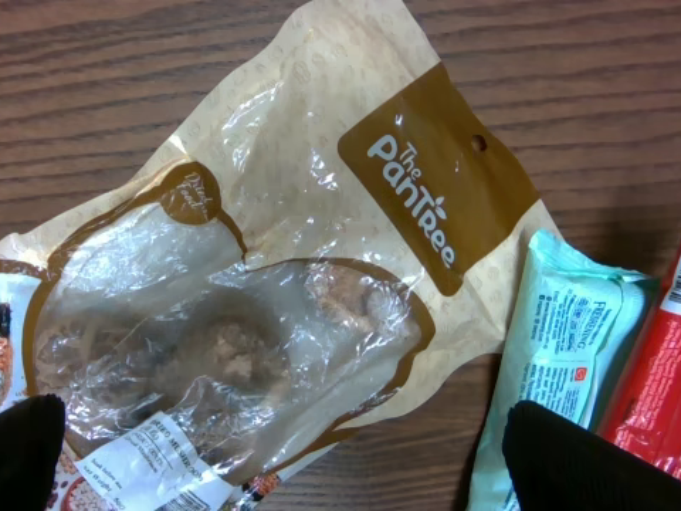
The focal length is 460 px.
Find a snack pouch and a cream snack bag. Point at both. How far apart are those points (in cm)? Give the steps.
Snack pouch: pixel (579, 314), depth ~ 16.5 cm
Cream snack bag: pixel (244, 307), depth ~ 16.6 cm
Difference in the image plane ~ 12.1 cm
Depth difference = 16.6 - 16.5 = 0.1 cm
Total distance = sqrt(difference in the image plane**2 + depth difference**2) = sqrt(12.1**2 + 0.1**2) = 12.1 cm
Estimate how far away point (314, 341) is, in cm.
16.7
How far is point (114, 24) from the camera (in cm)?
17.5
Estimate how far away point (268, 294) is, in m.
0.17
